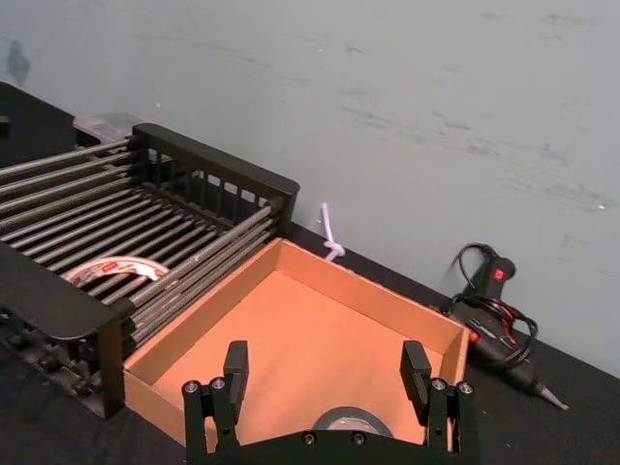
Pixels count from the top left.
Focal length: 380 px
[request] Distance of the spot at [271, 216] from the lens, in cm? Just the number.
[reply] 38.6
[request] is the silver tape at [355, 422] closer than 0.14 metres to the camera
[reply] no
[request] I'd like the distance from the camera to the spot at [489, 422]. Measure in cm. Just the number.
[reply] 31.4
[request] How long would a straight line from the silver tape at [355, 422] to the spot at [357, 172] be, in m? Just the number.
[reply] 0.287
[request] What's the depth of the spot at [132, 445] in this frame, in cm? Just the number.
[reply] 23.5
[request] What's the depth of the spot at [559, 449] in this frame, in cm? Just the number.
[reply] 30.7
